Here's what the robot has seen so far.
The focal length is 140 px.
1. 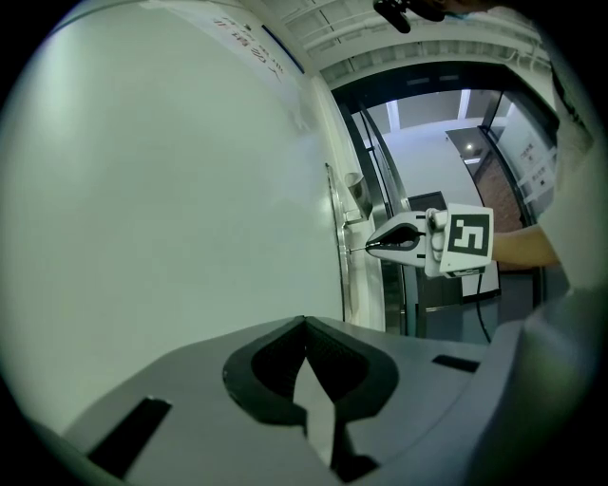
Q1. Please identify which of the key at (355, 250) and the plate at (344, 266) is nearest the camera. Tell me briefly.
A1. Looks like the plate.

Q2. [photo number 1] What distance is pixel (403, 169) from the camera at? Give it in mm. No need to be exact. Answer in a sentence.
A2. The depth is 2720 millimetres.

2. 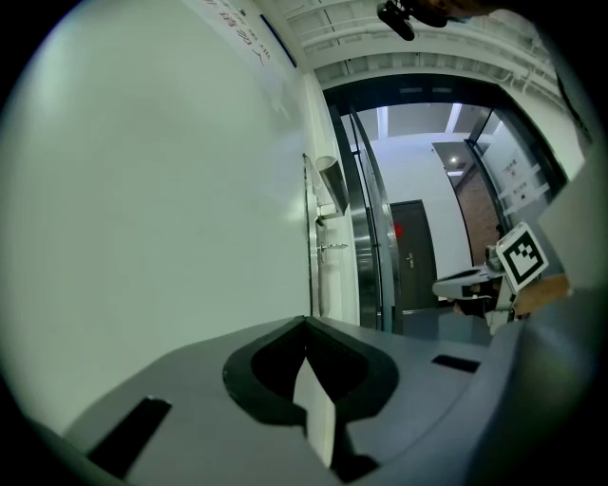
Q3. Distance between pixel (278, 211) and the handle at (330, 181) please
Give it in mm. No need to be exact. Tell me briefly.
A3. Looks like 71 millimetres.

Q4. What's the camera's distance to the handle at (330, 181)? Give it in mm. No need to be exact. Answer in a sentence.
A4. Its depth is about 163 millimetres.

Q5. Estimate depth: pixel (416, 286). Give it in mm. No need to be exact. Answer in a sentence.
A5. The depth is 2386 millimetres.

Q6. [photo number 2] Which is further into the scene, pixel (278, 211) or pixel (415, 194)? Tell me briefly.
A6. Probably pixel (415, 194).

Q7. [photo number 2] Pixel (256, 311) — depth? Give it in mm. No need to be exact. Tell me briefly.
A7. Approximately 116 millimetres.

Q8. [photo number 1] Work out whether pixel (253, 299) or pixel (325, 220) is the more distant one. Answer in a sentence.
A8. Pixel (325, 220), it's more distant.

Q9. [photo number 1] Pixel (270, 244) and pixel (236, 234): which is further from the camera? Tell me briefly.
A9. Pixel (270, 244), I'd say.

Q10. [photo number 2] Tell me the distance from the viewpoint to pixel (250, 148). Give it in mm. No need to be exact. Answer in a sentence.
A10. It's roughly 131 millimetres from the lens.

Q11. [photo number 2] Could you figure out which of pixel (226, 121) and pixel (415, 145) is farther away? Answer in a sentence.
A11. It's pixel (415, 145).

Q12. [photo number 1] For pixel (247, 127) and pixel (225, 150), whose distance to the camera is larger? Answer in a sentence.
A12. Pixel (247, 127) is further.

